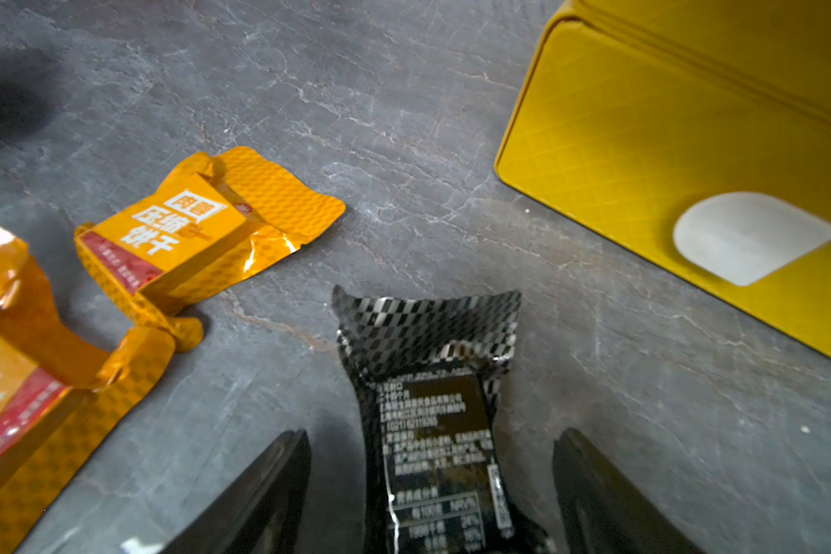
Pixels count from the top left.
Question: how much distance between gripper fingers and the black packet near (428, 398)
Use m.
Answer: 0.012 meters

